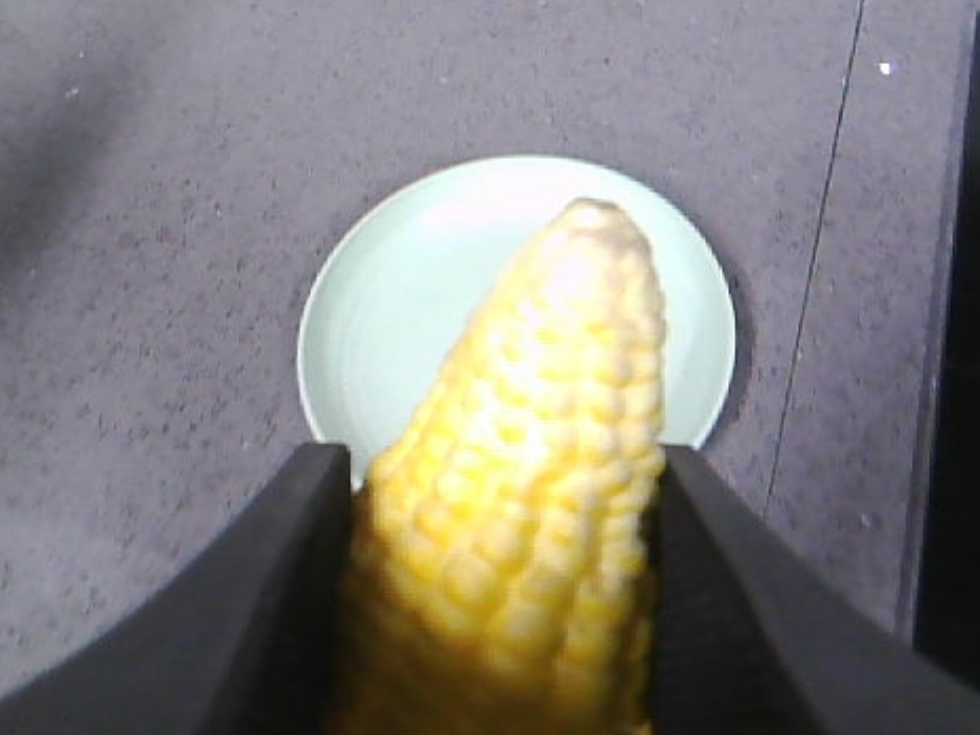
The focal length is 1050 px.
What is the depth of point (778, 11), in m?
0.599
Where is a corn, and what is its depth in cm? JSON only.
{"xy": [497, 577], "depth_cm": 9.9}
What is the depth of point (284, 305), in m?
0.520
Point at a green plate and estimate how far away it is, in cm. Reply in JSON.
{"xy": [396, 294], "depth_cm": 50.5}
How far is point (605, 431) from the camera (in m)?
0.103
